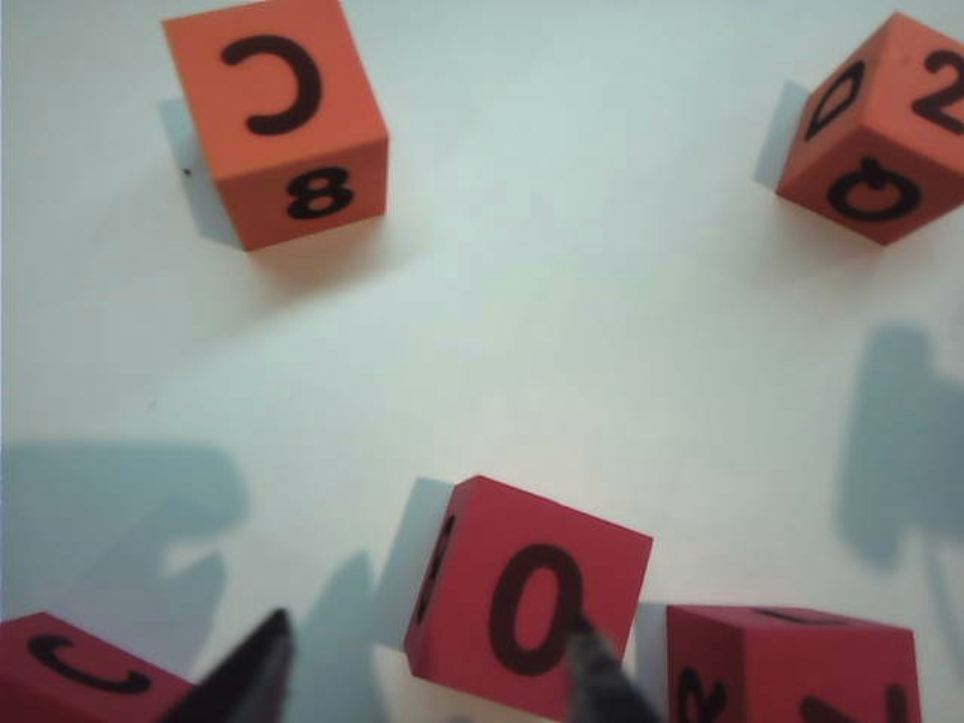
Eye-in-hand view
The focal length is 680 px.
Given the gripper's current pointing direction, how far ahead of the fingertips is the red block at pixel <744, 663>, in mm? A rough figure will do. Format: JSON
Answer:
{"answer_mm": 55}
How far left/right, up/down and in/out from the fingertips is the orange block at pixel <289, 124>, in mm? A rough figure will do. Format: JSON Positive means right and up and forward.
Answer:
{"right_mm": -49, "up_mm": 45, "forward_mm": 135}
Tell me whether the red block at pixel <744, 663> sits left of the fingers. Format: JSON
Answer:
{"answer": false}
